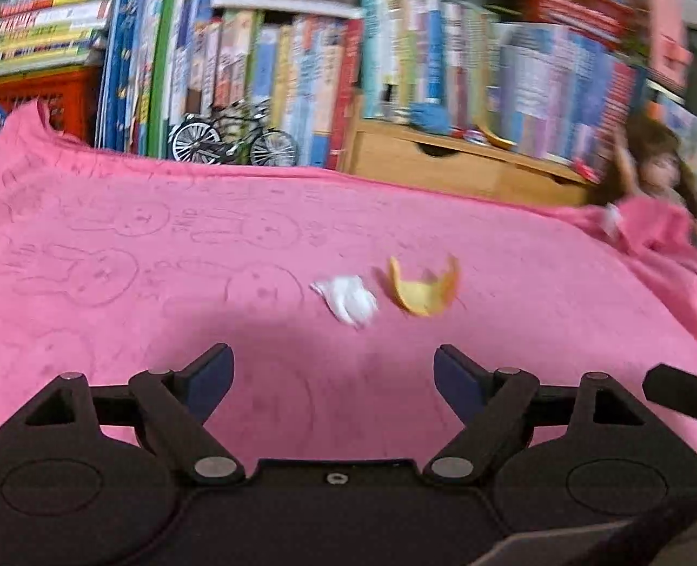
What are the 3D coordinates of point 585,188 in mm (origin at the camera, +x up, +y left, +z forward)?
(156, -411, 600)

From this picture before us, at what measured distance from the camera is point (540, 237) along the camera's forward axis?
51.6 cm

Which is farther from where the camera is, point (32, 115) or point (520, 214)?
point (520, 214)

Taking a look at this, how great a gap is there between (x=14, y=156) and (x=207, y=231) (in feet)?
0.948

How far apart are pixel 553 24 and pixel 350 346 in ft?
1.937

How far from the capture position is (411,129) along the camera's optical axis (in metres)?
0.552

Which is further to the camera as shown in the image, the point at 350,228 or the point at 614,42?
the point at 614,42

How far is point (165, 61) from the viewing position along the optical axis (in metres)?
0.440

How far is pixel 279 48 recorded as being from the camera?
1.574 feet

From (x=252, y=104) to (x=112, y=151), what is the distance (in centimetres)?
20.4

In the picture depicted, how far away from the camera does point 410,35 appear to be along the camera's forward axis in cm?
50.7

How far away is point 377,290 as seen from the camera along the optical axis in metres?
0.338

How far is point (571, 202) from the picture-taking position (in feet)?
2.018

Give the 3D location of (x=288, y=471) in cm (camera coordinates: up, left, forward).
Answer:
(-3.2, 1.0, 6.3)

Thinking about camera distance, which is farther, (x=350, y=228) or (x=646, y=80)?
(x=646, y=80)

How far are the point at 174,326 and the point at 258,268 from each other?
9.7 centimetres

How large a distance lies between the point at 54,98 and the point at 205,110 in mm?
219

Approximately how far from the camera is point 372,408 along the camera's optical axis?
0.235 meters

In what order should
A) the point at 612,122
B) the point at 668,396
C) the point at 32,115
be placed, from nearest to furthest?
the point at 668,396 < the point at 32,115 < the point at 612,122

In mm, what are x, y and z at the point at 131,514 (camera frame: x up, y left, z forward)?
(-35, 31, 46)

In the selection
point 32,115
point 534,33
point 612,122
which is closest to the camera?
point 32,115

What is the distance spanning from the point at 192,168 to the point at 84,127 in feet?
0.582

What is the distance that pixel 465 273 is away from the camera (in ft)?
1.282
